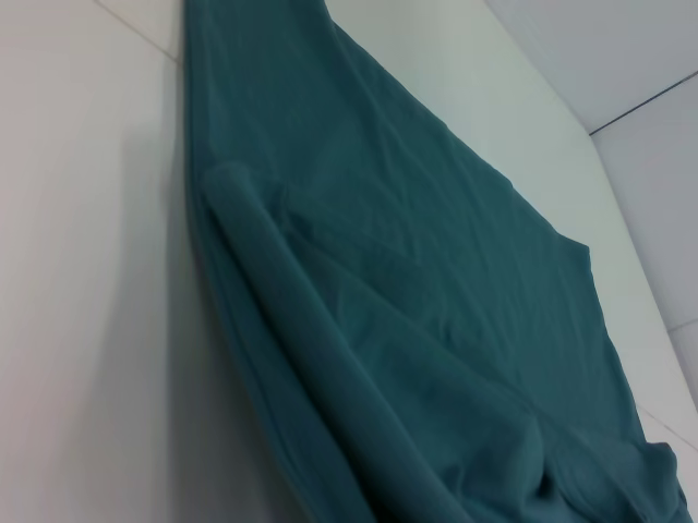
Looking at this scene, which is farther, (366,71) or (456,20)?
(456,20)

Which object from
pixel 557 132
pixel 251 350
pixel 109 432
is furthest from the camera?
pixel 557 132

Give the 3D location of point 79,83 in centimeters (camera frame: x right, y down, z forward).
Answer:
(-10.1, -7.0, 25.7)

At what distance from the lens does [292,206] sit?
0.324 metres

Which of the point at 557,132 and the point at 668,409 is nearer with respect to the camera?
the point at 668,409

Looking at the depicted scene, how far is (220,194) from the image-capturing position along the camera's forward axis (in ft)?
0.895

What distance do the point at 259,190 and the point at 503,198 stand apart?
0.341 meters

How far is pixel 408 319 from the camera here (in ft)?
1.165

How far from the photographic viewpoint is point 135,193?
254 millimetres

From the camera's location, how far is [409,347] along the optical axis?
1.124 ft

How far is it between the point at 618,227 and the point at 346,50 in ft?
2.143

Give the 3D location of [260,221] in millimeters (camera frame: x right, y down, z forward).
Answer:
(-33, -18, 269)

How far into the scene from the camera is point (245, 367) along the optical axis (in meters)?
0.242

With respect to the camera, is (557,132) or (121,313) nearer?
(121,313)

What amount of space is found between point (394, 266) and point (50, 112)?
200mm

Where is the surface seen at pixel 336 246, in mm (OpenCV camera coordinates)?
(-3, -10, 340)

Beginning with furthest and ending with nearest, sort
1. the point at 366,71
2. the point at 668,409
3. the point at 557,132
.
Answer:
the point at 557,132 → the point at 668,409 → the point at 366,71

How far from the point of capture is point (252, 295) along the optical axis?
0.262 m

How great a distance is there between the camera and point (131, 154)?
0.858 ft

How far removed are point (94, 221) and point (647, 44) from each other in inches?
38.08

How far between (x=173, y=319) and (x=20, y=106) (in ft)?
0.296

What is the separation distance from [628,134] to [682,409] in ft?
1.567

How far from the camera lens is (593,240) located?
2.644 ft
